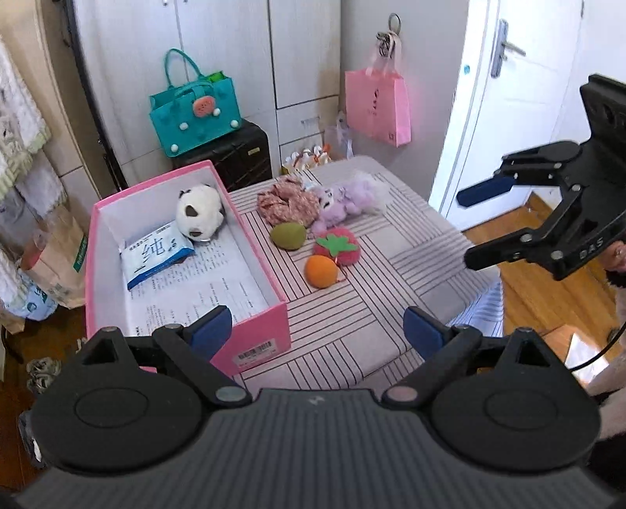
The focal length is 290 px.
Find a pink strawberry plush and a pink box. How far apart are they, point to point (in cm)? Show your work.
Pink strawberry plush: at (337, 244), depth ≈ 40.2 cm
Pink box: at (133, 212), depth ≈ 39.7 cm
Difference across the image ≈ 32.2 cm
Depth difference = 40.2 - 39.7 = 0.5 cm
Distance = √(difference across the image² + depth difference²) = √(32.2² + 0.5²) = 32.2 cm
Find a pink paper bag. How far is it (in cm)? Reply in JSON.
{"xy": [376, 96], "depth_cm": 100.4}
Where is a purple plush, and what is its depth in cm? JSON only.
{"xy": [355, 197], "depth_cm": 43.4}
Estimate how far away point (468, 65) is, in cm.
68.6
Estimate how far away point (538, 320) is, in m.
1.00
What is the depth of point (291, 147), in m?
1.36
